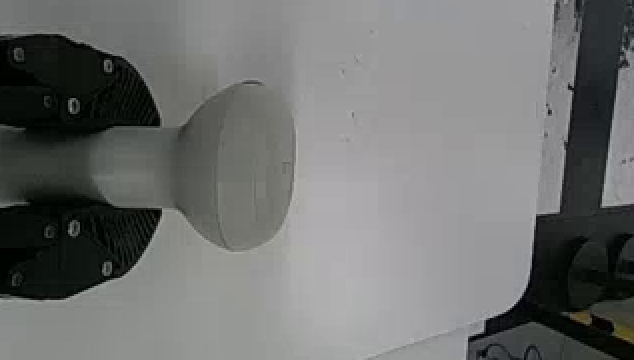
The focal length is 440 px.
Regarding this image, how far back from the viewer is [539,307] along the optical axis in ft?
4.30

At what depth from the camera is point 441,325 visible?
0.37 meters

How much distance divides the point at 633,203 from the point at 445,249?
2.28 meters

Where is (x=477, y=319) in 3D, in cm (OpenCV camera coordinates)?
(14.0, 12.2, 39.2)

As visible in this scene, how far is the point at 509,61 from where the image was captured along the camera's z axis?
0.36 m

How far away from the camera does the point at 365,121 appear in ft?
0.96

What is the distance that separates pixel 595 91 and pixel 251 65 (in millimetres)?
2007

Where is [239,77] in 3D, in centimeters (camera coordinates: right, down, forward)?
(-4.4, -5.8, 24.2)

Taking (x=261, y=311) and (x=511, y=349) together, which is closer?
(x=261, y=311)

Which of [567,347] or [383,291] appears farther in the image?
[567,347]

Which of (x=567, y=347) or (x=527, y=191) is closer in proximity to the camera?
(x=527, y=191)

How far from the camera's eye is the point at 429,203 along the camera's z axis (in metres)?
0.34

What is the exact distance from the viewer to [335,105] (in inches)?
10.98

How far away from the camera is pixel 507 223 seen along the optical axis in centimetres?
39.3

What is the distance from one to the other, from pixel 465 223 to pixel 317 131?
164 millimetres

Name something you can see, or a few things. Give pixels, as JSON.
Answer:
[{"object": "scanner", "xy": [251, 167]}]

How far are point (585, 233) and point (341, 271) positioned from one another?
203.1 cm

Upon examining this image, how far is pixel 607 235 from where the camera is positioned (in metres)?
2.06
